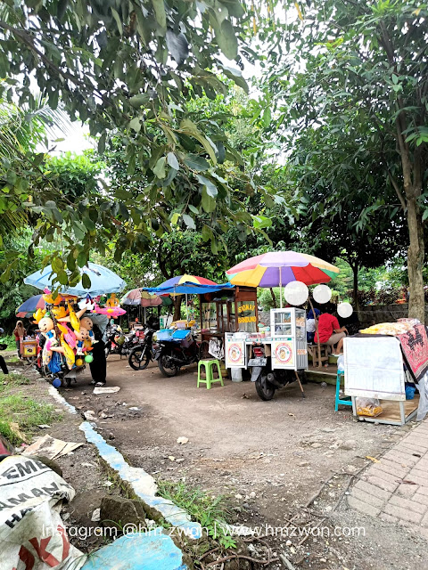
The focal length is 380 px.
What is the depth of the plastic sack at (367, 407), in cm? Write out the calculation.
Edge pixels: (356, 408), (382, 408)
Actual size ≈ 33.5 cm
Size in pixels = 382 − 356 = 26 px
Depth = focal length × actual size / size in pixels = 380 × 33.5 / 26 = 489.6 cm
